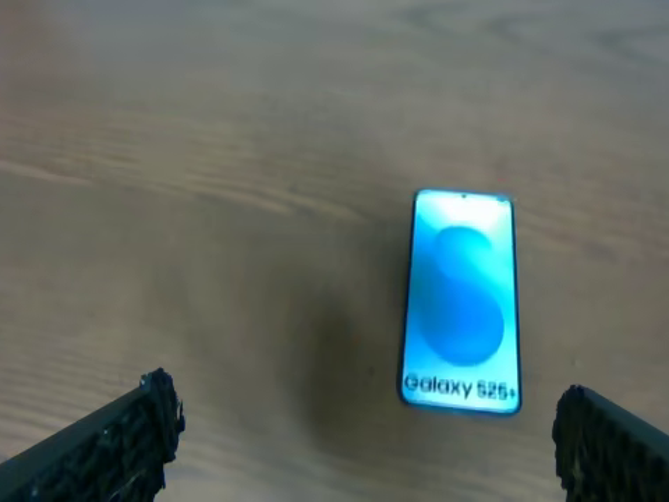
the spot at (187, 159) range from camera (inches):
14.7
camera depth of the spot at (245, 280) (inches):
12.6
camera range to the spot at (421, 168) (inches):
14.1
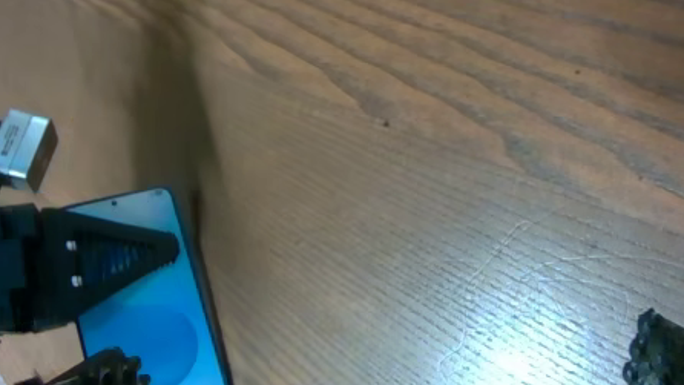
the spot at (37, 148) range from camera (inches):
12.1
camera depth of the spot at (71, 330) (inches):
19.0
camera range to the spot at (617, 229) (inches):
7.1
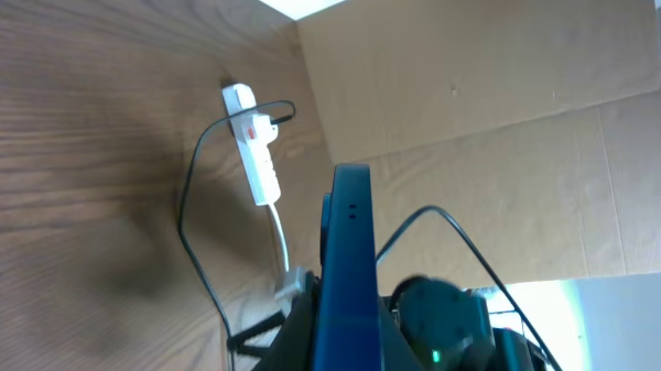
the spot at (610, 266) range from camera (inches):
31.3
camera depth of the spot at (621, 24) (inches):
27.1
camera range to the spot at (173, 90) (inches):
19.2
